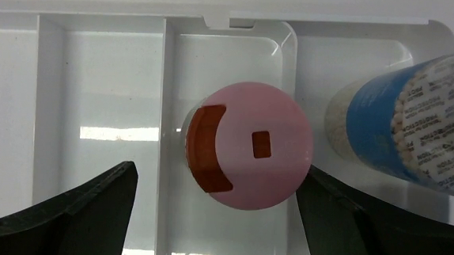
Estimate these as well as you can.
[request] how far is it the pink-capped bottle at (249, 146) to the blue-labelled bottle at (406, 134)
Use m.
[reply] 0.066
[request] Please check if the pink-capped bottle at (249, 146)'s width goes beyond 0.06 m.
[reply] nope
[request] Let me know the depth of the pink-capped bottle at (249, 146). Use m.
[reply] 0.114
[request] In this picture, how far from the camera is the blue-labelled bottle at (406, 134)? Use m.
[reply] 0.125
